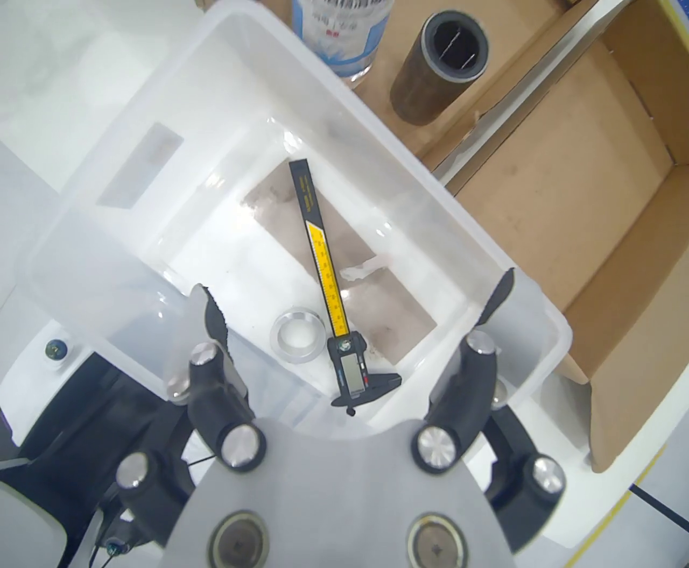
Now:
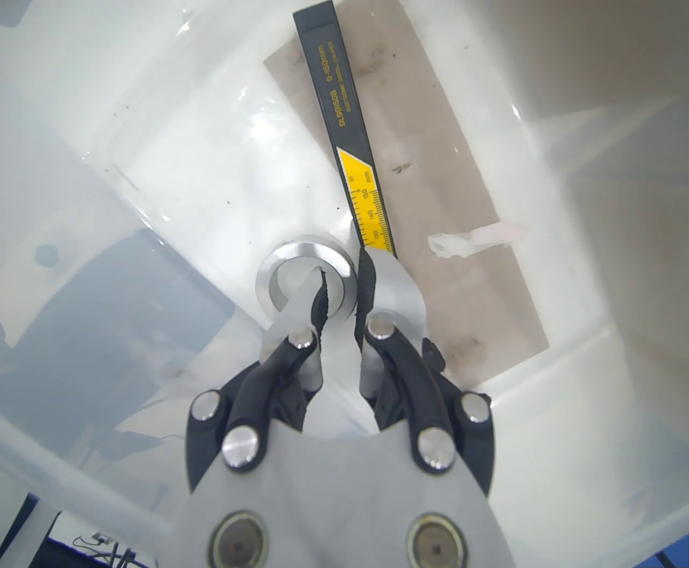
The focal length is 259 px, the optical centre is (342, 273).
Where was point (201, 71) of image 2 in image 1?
[208, 210]
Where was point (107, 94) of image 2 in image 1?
[158, 226]
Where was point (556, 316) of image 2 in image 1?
[433, 304]
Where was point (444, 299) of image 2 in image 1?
[360, 305]
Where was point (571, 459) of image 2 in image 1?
hidden
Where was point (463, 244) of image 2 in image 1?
[359, 271]
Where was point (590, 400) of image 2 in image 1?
hidden
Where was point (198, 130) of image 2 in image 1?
[209, 237]
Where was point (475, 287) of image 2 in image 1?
[375, 295]
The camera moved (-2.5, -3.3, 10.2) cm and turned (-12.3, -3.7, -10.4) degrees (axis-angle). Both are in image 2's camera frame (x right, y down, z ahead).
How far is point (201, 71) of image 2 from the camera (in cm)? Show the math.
Same point in image 1: (208, 210)
Lens distortion: too large to triangulate
Depth by eye ≈ 10.3 cm
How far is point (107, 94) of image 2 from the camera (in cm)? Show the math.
Same point in image 1: (158, 226)
Lens distortion: too large to triangulate
Depth by eye ≈ 10.4 cm
